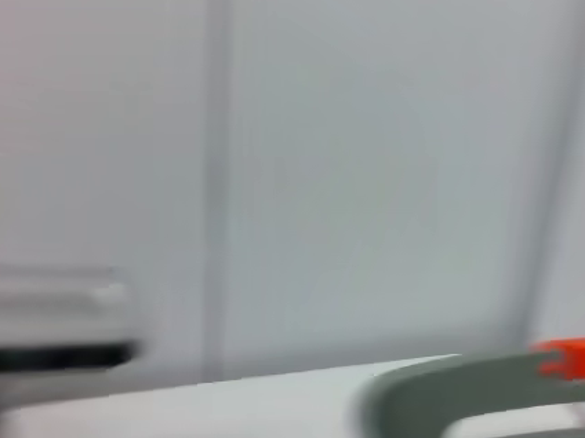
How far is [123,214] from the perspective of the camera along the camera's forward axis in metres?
0.70

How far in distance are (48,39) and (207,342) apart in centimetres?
29.9

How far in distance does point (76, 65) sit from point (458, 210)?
1.149 feet

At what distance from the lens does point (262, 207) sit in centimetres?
71.6

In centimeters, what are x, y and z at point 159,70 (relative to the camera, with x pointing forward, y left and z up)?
(64.8, 10.1, 11.3)

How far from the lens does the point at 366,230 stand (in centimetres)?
74.6

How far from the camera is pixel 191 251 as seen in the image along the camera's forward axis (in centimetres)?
72.3

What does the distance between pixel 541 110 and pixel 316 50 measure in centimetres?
21.2

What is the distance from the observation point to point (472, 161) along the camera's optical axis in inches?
28.92

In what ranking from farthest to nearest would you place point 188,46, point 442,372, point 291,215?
1. point 291,215
2. point 188,46
3. point 442,372

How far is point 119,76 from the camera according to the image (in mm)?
644

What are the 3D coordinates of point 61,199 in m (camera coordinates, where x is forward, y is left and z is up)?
(0.680, 0.184, 0.016)

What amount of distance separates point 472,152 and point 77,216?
0.34 metres

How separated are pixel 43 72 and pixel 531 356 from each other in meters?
0.41

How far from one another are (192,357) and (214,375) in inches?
1.09

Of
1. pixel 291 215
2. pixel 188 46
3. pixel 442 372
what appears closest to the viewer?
pixel 442 372

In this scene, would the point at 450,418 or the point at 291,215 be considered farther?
the point at 291,215

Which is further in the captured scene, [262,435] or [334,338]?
[334,338]

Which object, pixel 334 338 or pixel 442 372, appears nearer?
pixel 442 372

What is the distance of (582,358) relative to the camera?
0.46 meters

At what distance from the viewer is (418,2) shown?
0.66 m

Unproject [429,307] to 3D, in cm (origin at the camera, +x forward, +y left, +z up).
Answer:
(79.7, -13.2, -8.6)

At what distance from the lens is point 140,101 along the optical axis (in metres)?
0.66
